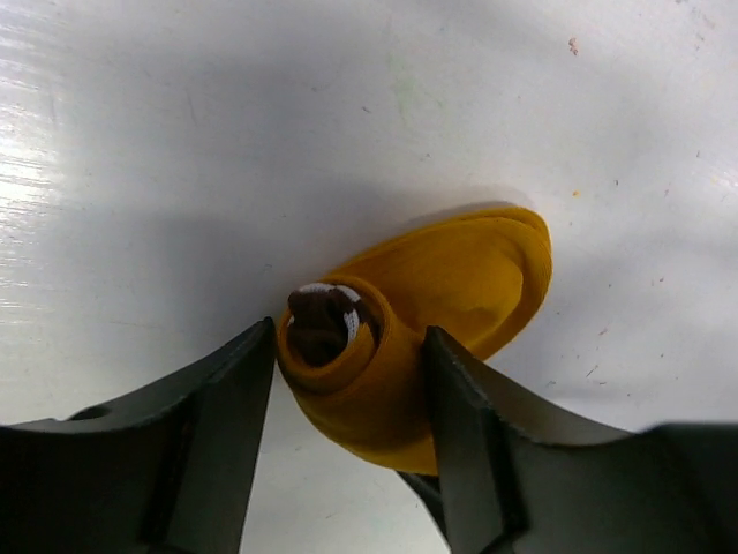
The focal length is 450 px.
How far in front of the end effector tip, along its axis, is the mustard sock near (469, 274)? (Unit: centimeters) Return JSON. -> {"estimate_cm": 2.2}
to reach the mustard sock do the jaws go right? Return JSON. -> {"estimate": true}
